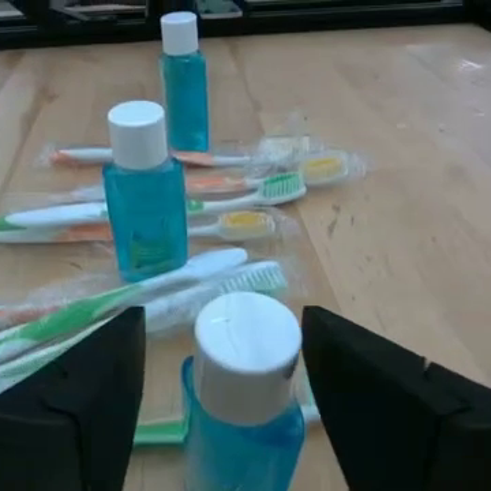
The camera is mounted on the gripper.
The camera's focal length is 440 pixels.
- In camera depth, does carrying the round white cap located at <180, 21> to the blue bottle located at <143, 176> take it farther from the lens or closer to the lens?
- closer
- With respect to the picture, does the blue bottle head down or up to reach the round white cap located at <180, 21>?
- up
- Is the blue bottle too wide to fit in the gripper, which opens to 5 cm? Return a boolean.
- false
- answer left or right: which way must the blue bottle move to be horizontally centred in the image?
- right
